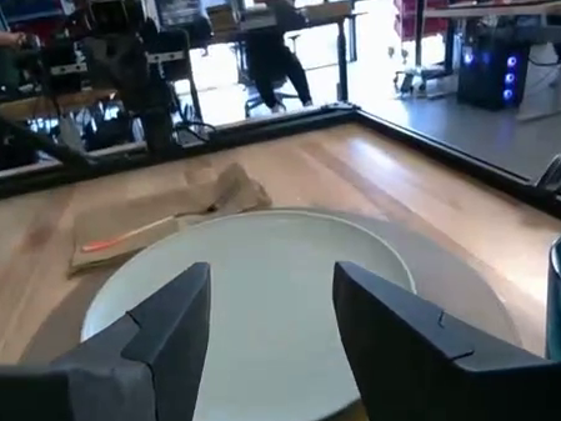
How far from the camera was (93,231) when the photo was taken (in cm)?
48.5

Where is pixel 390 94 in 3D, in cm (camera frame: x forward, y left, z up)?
(410.7, -107.0, 114.1)

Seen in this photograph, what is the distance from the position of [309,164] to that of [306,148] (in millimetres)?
76

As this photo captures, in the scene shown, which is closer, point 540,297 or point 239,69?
point 540,297

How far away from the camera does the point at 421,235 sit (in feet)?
1.329

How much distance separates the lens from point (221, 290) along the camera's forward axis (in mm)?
355

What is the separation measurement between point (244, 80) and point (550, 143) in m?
2.321

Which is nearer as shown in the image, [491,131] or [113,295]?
[113,295]

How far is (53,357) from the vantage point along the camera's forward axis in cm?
30.8

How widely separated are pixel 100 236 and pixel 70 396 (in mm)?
484

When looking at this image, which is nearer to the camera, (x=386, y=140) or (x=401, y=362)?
(x=401, y=362)

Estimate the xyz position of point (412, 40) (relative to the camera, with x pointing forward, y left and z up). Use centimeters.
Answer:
(404.2, -126.7, 163.8)

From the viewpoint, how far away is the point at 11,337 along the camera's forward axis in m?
0.334

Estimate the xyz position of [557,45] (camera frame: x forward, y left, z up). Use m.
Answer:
(3.161, -2.031, 1.213)

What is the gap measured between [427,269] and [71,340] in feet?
1.001

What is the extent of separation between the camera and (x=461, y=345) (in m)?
0.064

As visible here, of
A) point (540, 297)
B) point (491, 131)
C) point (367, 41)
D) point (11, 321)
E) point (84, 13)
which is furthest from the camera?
point (367, 41)

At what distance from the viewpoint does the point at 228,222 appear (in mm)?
448

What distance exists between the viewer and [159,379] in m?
0.060

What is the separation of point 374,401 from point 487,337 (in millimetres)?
29

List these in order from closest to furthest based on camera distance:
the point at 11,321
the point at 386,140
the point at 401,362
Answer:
the point at 401,362, the point at 11,321, the point at 386,140

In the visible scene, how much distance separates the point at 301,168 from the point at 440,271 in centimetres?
30.0

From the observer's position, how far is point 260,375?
266 mm
